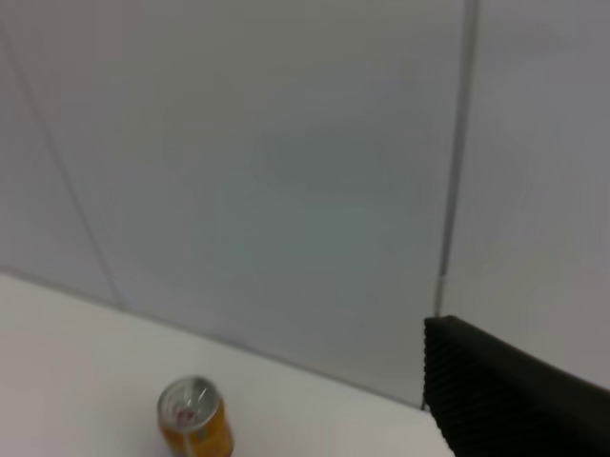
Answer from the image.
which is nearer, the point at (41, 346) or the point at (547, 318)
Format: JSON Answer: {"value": "point at (547, 318)"}
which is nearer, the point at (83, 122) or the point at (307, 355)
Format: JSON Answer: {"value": "point at (83, 122)"}
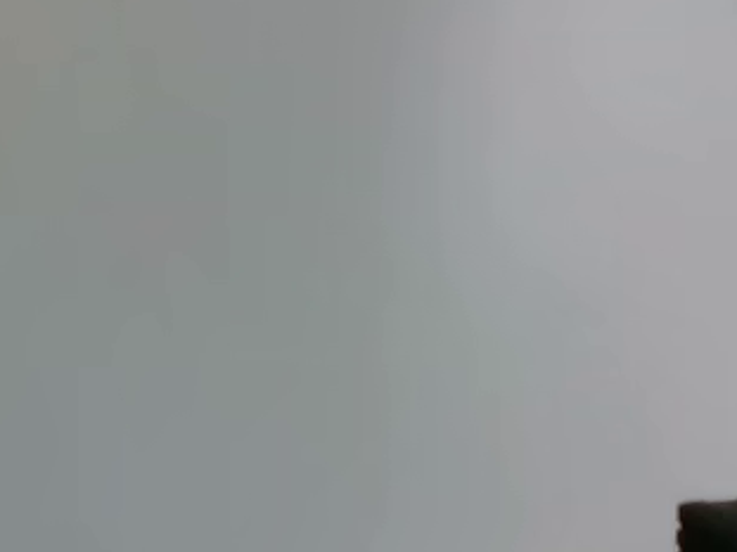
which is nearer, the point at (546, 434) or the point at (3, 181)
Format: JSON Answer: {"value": "point at (546, 434)"}
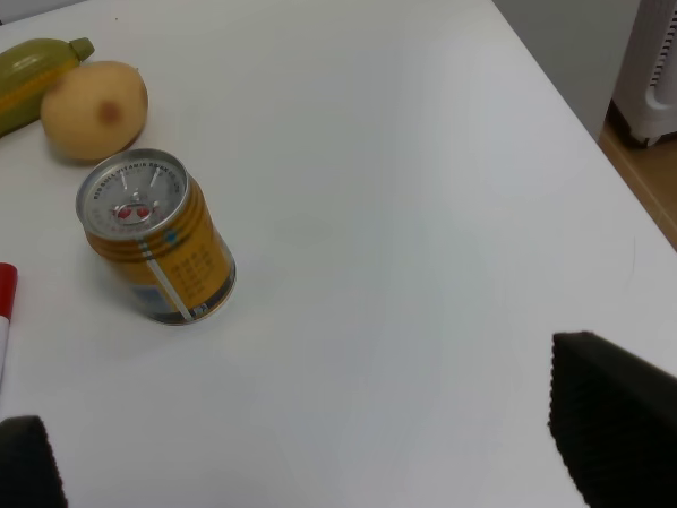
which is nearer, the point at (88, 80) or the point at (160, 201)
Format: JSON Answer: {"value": "point at (160, 201)"}
